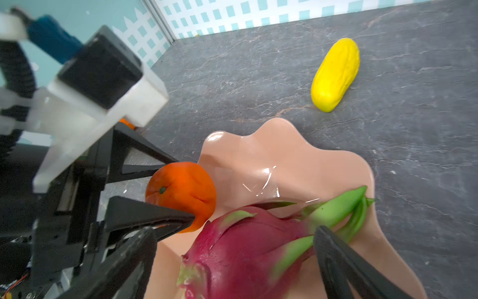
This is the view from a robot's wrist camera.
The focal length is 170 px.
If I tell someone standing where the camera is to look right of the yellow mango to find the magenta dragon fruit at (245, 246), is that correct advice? no
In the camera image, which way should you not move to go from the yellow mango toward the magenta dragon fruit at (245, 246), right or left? right
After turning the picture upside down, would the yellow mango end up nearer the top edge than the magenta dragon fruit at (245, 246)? no
